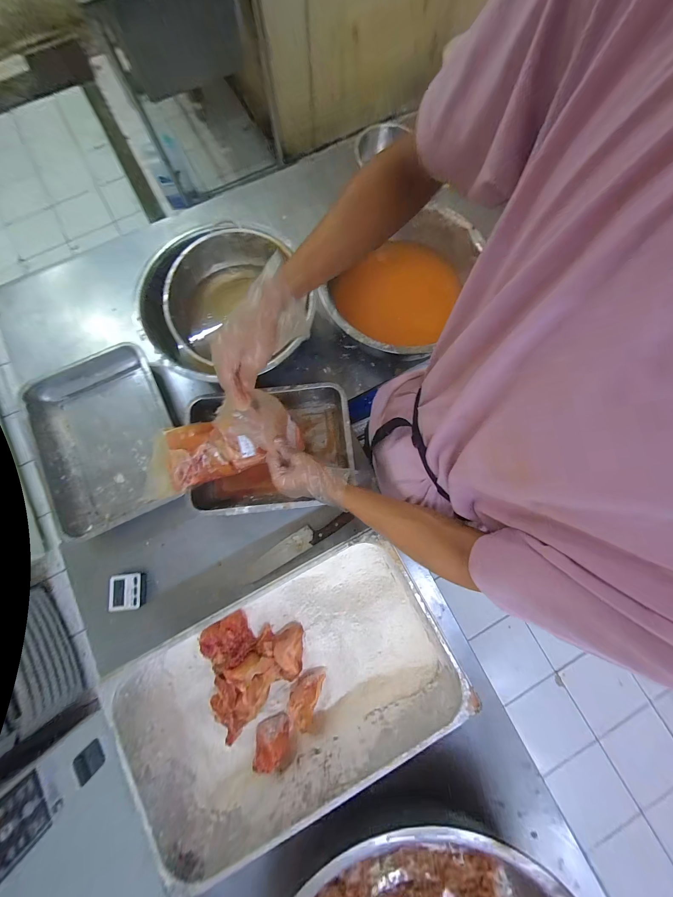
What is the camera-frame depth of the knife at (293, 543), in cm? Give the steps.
Opposite edges: (247, 576), (346, 512)
Physical size parallel to the image plane ≈ 25.8 cm
Apparent size = sqrt((346 - 247)^2 + (576 - 512)^2) = 118 px
Focal length ≈ 290 px
Distance = focal length * physical size / apparent size = 290 * 25.8 / 118 = 63.4 cm
